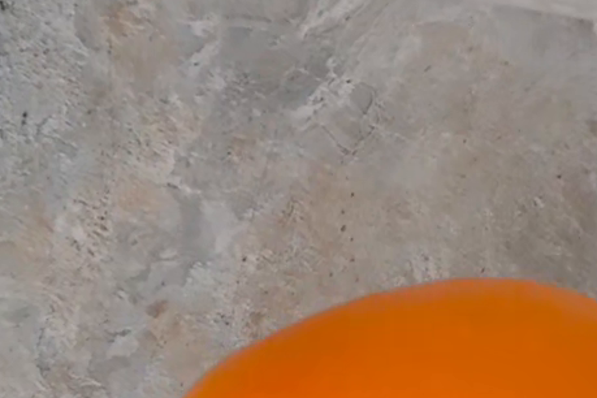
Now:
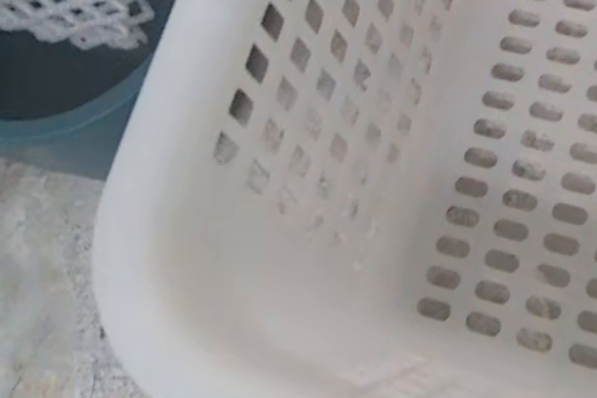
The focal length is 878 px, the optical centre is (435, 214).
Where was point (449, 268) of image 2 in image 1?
out of view
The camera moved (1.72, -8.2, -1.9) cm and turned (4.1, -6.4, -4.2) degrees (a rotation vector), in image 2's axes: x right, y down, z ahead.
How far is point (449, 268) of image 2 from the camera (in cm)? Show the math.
Same point in image 1: out of view, so can't triangulate
Depth: about 27.1 cm
